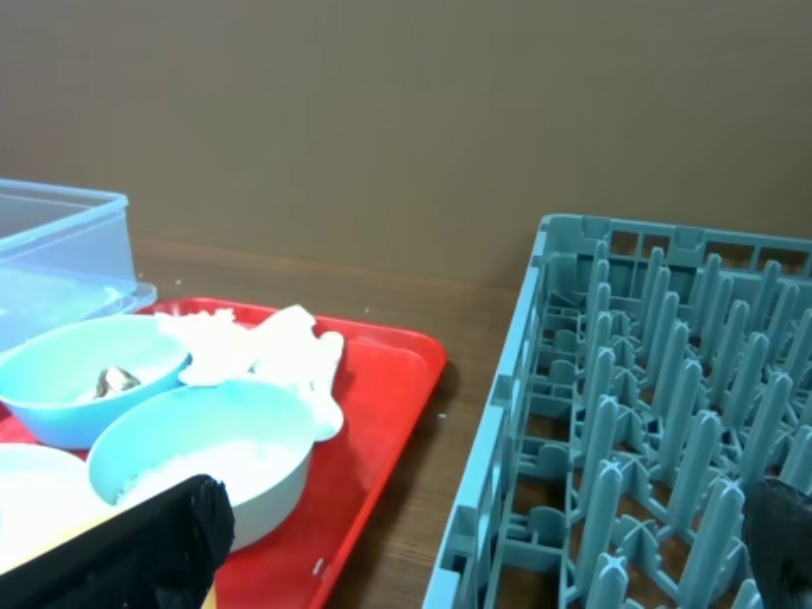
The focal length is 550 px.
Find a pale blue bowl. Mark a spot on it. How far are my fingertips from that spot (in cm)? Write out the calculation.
Where the fingertips would meet: at (483, 504), depth ~ 9.5 cm
Pale blue bowl: at (44, 378), depth ~ 38.5 cm
Forward = object depth - fingertip depth = 38.5 - 9.5 = 29.0 cm
Right of the fingertips ~ -31.1 cm
Down from the fingertips ~ 1.8 cm
Total distance = sqrt(forward**2 + right**2 + down**2) = sqrt(29.0**2 + (-31.1)**2 + 1.8**2) = 42.6 cm
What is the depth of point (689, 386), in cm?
33.3
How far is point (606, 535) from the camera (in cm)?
25.7
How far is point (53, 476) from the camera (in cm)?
32.2
